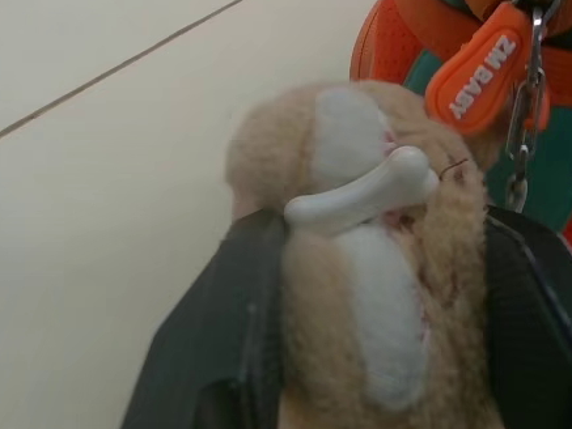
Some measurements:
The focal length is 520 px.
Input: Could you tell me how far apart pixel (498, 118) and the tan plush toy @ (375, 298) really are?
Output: The distance separating pixel (498, 118) and the tan plush toy @ (375, 298) is roughly 0.046 m.
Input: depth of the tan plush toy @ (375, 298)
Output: The camera's distance to the tan plush toy @ (375, 298) comes out to 0.075 m.
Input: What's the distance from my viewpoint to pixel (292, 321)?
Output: Seen from the camera, pixel (292, 321) lies at a depth of 0.080 m.
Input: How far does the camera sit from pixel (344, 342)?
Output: From where the picture was taken, pixel (344, 342) is about 0.075 m away.
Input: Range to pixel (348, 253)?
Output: The distance between the lens and pixel (348, 253) is 0.079 m.
